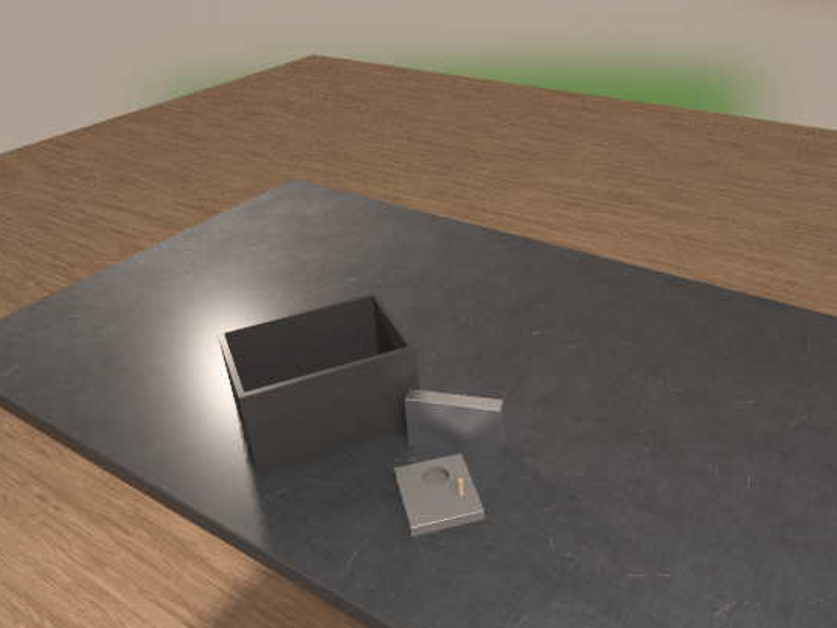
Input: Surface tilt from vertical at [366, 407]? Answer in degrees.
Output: 0°.
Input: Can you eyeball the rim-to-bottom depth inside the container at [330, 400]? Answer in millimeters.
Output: 114 mm.
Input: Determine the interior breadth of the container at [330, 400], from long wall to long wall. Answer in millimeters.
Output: 134 mm.
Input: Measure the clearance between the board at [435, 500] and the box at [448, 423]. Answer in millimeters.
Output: 16 mm.
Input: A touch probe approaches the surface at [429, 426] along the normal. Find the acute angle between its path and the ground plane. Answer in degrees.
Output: 0°.
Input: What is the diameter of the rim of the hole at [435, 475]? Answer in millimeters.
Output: 32 mm.
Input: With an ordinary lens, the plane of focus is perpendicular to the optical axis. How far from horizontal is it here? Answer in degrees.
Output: 58°.
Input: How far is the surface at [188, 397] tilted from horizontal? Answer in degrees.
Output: 0°.
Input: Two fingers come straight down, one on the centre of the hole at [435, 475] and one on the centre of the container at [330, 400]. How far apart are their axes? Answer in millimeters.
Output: 195 mm.
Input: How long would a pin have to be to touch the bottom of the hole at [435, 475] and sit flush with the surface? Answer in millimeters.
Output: 10 mm.
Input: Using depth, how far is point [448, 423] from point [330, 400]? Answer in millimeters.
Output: 142 mm.
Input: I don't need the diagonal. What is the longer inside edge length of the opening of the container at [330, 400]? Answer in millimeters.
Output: 195 mm.
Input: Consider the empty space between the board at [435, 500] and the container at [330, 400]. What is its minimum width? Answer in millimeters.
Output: 70 mm.
